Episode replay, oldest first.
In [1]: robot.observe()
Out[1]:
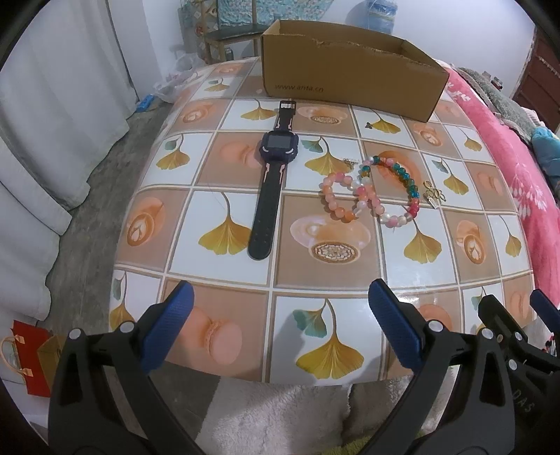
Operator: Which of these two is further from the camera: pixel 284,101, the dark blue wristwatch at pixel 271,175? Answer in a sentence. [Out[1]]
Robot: Pixel 284,101 is farther.
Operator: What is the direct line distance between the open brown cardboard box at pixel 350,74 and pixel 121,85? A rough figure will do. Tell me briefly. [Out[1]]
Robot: Estimated: 155 centimeters.
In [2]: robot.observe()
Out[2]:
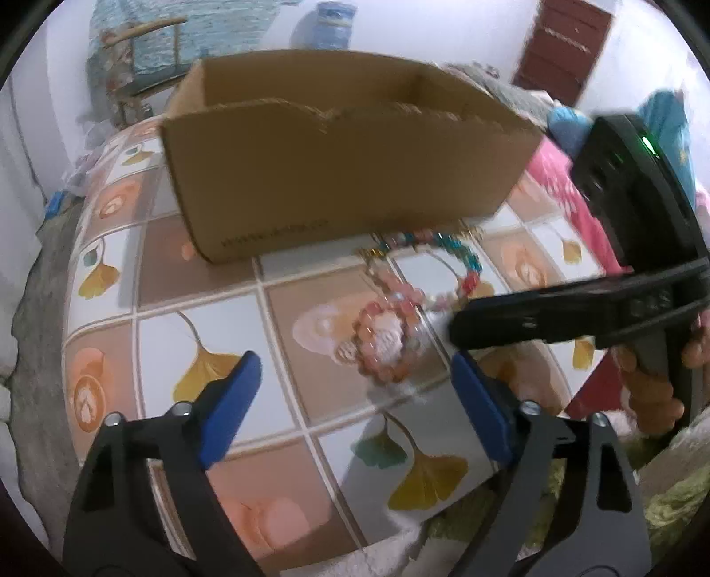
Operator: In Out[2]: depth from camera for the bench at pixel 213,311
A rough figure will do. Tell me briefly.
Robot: Somewhere near 16 centimeters.
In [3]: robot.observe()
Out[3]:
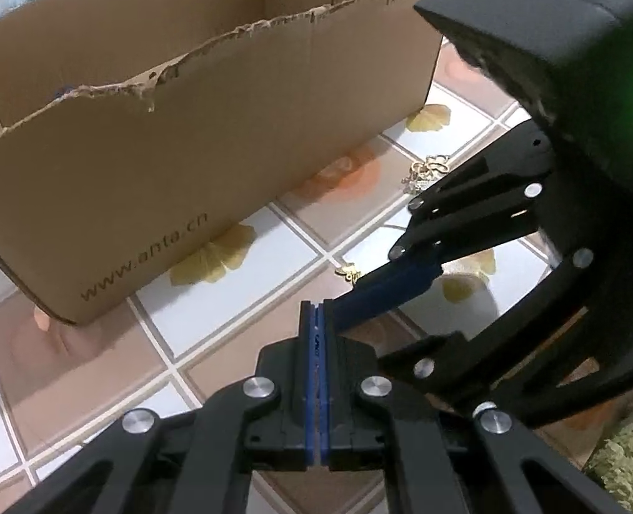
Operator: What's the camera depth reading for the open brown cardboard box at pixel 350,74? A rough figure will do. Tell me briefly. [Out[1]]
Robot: About 26 centimeters.
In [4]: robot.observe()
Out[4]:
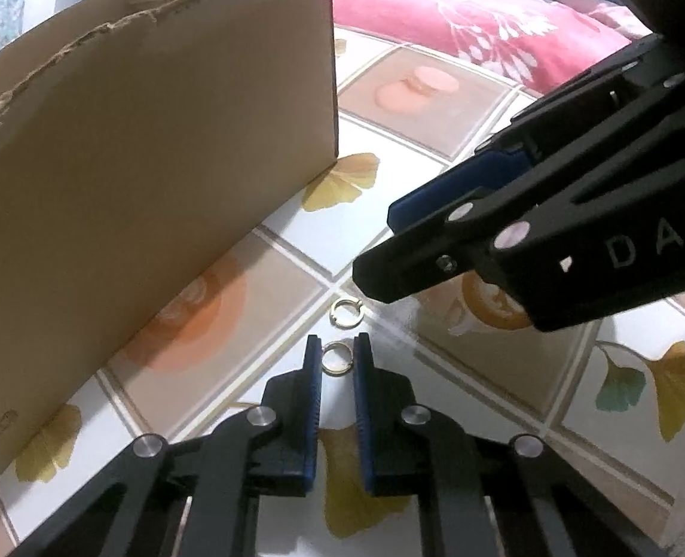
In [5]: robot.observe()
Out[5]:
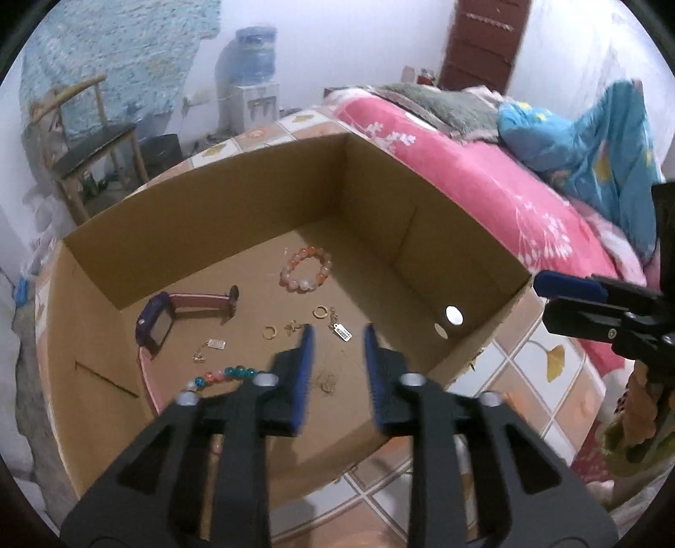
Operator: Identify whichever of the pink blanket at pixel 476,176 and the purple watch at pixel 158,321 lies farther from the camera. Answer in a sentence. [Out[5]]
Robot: It would be the pink blanket.
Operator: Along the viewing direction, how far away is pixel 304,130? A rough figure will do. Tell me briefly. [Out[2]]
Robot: Estimated at 12 centimeters.
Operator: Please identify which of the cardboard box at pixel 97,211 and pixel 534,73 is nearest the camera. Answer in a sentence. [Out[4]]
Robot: The cardboard box at pixel 97,211 is the nearer one.
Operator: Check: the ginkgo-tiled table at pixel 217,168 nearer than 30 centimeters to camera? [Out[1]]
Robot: Yes.
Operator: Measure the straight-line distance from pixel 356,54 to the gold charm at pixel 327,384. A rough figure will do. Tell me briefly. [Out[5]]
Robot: Straight line: 221 centimeters.
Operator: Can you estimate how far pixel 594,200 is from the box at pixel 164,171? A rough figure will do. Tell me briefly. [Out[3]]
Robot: Best guess: 16 centimeters.
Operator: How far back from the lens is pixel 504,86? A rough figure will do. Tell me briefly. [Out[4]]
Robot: Approximately 21 centimeters.
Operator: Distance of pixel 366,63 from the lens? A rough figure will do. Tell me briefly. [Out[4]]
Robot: 24 centimeters.
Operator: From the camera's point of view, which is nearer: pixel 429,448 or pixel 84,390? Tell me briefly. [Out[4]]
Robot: Should be pixel 429,448.
